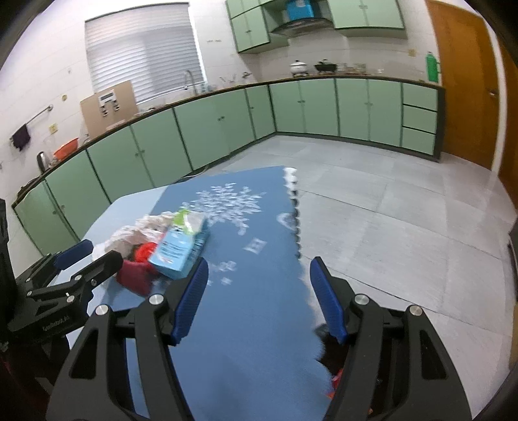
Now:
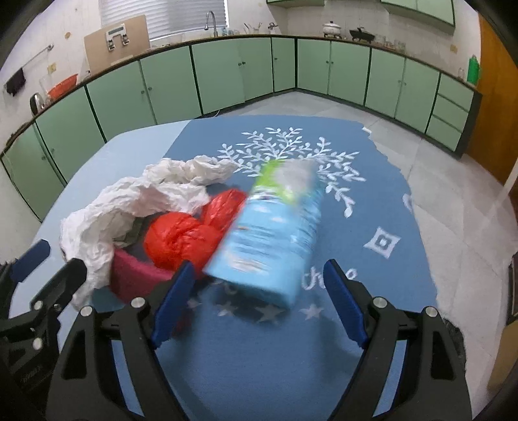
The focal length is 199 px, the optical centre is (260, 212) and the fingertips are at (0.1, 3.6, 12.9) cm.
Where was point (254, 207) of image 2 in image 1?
[172, 234]
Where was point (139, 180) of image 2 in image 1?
[133, 227]
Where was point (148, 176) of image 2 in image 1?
[138, 224]
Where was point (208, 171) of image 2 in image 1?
[170, 220]
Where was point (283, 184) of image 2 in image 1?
[186, 223]
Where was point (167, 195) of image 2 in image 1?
[146, 236]
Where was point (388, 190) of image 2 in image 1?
[272, 214]
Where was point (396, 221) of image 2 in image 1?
[269, 232]
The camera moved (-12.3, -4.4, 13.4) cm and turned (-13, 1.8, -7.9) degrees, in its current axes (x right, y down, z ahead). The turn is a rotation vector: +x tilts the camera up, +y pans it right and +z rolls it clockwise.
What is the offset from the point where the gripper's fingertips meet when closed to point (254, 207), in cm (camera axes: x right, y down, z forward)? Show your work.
Match in image 1: (172, 234)
Lens distortion: too large to triangulate
Depth by eye ~ 13.5 cm
Right of the camera = (x - centre x) * depth / focal length = (254 - 260) * 13.5 / 199 = -0.4 cm
Down from the camera = (y - centre y) * depth / focal length = (207 - 212) * 13.5 / 199 = -0.3 cm
From the fingertips = (right, down, depth) - fingertips = (-0.4, -0.3, 13.5) - (0.1, 3.6, 12.9) = (-0.5, -3.9, 0.6) cm
Would the fingertips close on that exact spot? no
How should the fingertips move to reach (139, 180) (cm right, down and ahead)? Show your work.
Match in image 1: (133, 227)
Lens distortion: too large to triangulate
Depth by eye ~ 13.8 cm
Right of the camera ~ -9.7 cm
Down from the camera ~ -2.5 cm
From the fingertips = (right, down, depth) - fingertips = (-9.7, -2.5, 13.8) - (0.1, 3.6, 12.9) = (-9.8, -6.1, 0.9) cm
Would the fingertips close on that exact spot? no
